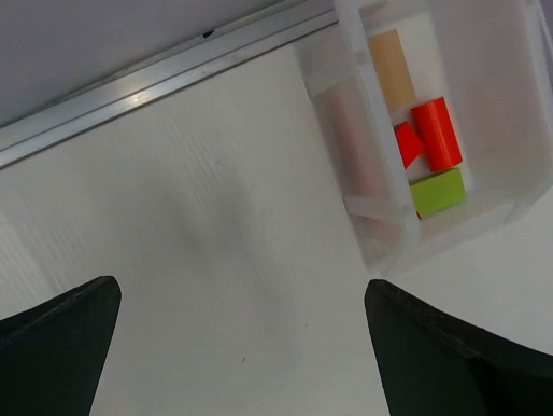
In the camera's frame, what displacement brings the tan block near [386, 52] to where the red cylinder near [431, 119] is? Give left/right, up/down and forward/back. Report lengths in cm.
Right: 3.9 centimetres, then down: 5.0 centimetres, then forward: 0.9 centimetres
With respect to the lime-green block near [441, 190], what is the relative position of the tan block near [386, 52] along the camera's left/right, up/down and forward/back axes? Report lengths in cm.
Left: 5.1 centimetres, then up: 10.5 centimetres, then back: 1.9 centimetres
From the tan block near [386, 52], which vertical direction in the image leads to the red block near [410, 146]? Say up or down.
Down
